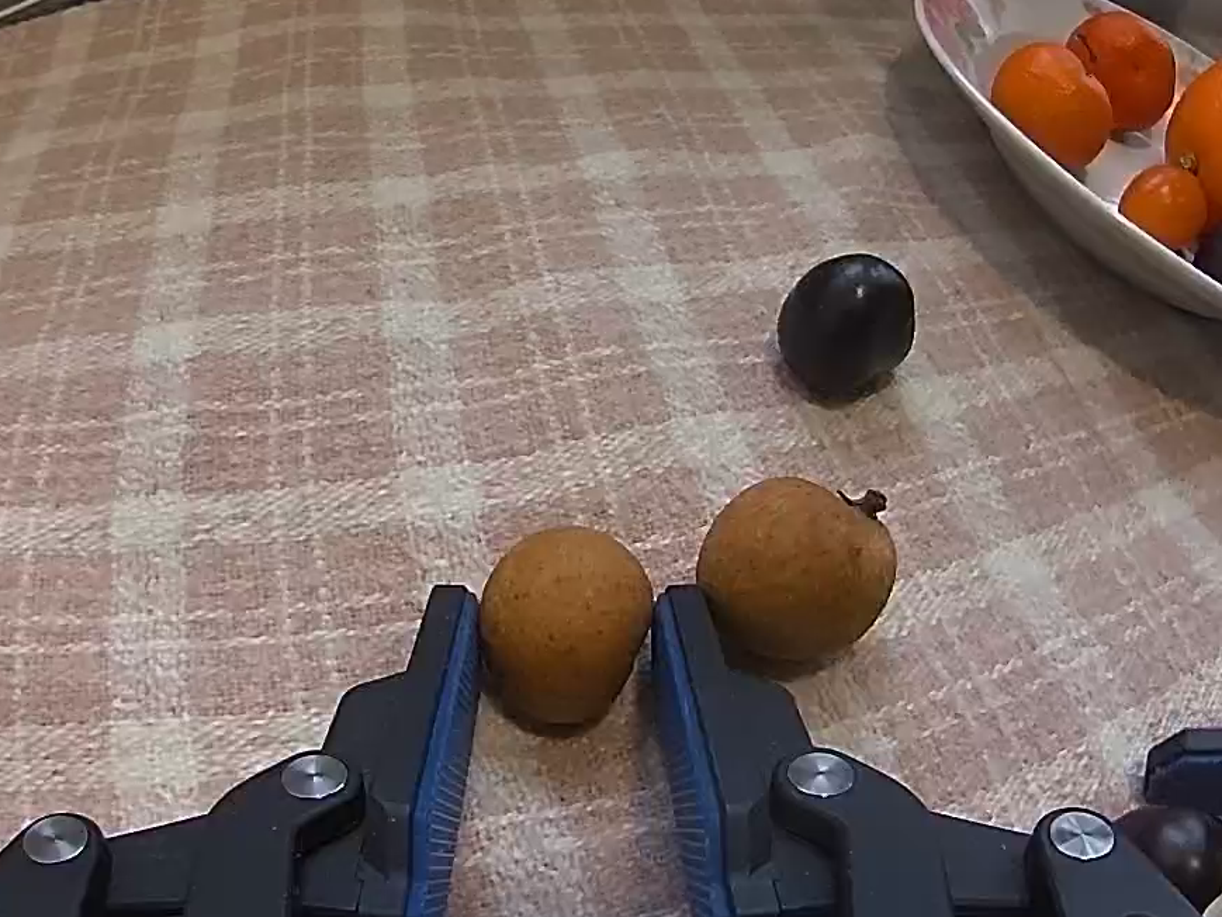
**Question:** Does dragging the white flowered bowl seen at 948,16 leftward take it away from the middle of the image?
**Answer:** No.

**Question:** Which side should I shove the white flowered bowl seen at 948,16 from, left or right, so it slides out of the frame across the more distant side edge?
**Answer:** Right.

